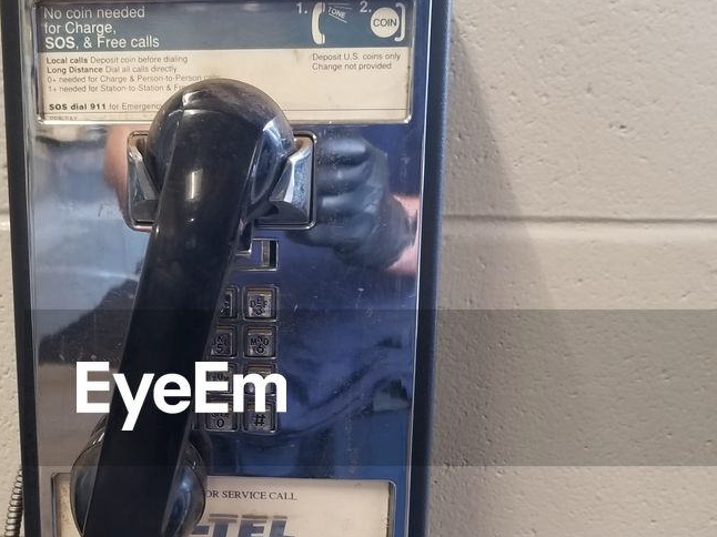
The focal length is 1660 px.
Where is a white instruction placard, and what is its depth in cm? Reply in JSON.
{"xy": [230, 47], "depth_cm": 77.2}
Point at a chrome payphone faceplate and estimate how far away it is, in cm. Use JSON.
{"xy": [286, 289], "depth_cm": 79.2}
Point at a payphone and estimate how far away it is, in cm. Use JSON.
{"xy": [229, 365], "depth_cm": 79.9}
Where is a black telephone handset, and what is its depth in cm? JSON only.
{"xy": [178, 310], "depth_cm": 74.7}
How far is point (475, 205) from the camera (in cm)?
89.4
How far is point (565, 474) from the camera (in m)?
0.931
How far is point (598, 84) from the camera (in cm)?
87.6
